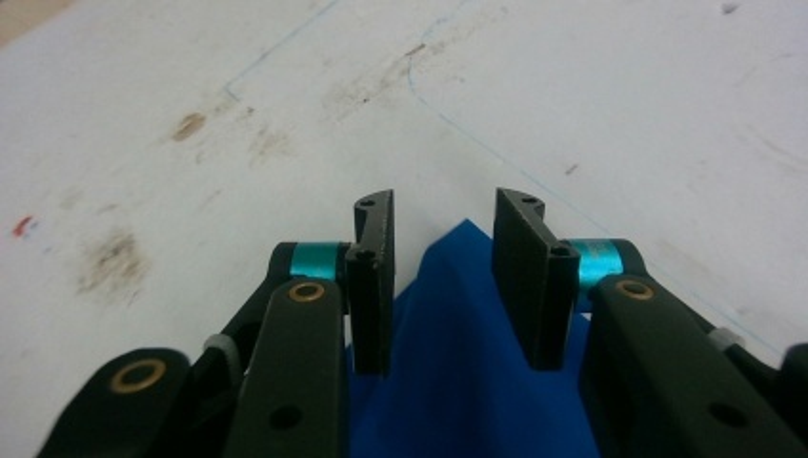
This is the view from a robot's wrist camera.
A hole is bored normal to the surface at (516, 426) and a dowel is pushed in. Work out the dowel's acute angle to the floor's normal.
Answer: 4°
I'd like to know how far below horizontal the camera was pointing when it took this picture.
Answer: 64°
